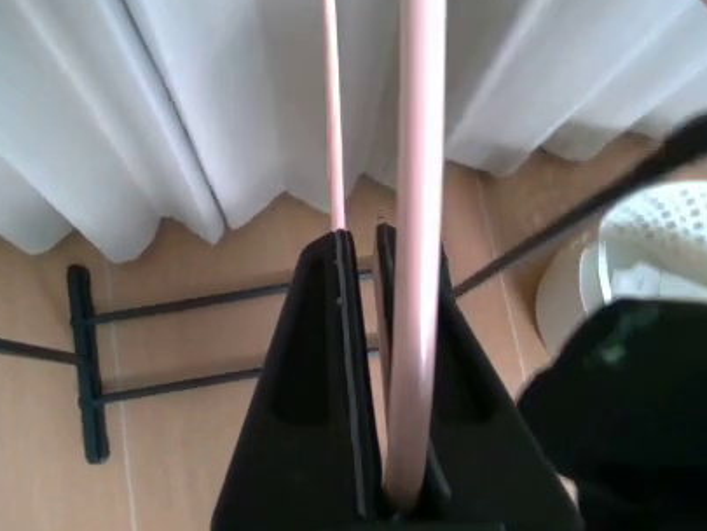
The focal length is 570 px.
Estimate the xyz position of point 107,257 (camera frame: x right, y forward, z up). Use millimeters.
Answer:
(-538, 1216, 18)

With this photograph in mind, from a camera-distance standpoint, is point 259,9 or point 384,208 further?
point 384,208

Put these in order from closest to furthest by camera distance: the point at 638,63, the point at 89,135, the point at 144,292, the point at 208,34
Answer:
1. the point at 208,34
2. the point at 89,135
3. the point at 638,63
4. the point at 144,292

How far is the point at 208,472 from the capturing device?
112.3 centimetres

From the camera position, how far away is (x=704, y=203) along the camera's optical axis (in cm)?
109.1

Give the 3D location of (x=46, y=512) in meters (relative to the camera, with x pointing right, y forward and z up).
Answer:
(-0.604, 1.070, -0.486)

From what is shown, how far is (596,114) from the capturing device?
1.134 m

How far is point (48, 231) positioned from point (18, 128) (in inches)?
18.85

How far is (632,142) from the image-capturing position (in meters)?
1.398

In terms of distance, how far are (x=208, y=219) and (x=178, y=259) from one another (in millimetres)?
219

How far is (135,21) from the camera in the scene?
544 mm

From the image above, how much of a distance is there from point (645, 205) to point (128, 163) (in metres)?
0.935

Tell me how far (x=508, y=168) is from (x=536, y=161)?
6.06 inches

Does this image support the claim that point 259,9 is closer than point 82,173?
Yes

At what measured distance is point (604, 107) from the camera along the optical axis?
1111mm

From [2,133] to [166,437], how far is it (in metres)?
0.693

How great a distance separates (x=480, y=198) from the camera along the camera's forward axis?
1.334m

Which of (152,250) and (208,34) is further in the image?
(152,250)

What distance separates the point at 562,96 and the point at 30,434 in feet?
3.876

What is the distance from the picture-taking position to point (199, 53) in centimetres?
63.4

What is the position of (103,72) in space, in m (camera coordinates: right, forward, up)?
(-0.290, 0.649, 0.225)

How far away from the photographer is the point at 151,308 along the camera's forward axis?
119.0 centimetres

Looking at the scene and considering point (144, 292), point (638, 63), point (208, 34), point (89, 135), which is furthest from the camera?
point (144, 292)
